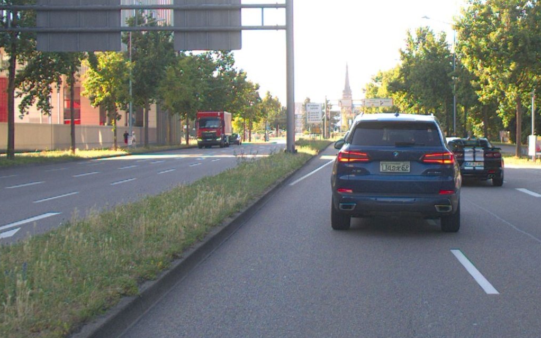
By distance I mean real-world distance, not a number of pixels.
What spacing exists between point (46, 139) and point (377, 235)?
61.4m

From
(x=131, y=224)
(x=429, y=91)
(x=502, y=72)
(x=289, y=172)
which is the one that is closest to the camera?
(x=131, y=224)

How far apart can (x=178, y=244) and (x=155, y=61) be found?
6422 cm

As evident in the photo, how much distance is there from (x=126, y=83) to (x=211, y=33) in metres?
31.4

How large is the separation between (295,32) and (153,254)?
3318 centimetres

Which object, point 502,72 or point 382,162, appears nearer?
point 382,162

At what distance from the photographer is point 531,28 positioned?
40.4 m

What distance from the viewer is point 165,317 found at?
7088mm

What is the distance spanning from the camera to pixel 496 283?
335 inches

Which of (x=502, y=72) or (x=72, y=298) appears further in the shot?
(x=502, y=72)

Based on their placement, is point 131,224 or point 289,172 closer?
point 131,224

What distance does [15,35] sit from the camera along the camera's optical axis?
149 feet

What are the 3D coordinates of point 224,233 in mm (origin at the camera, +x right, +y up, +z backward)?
(-611, -821, -11632)

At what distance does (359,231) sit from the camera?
12.8 m

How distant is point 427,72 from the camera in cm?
6965

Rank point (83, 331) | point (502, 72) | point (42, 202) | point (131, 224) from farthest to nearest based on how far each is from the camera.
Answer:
1. point (502, 72)
2. point (42, 202)
3. point (131, 224)
4. point (83, 331)

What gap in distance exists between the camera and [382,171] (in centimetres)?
1174

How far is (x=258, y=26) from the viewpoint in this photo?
4134cm

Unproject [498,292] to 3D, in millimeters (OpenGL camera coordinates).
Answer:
(2176, -1130, -8036)

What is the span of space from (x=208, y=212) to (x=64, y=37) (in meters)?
31.4

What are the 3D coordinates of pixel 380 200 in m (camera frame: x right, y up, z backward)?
(1.51, -0.42, -11.70)

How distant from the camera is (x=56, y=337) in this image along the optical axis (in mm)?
5482

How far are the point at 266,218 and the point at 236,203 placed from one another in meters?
0.56
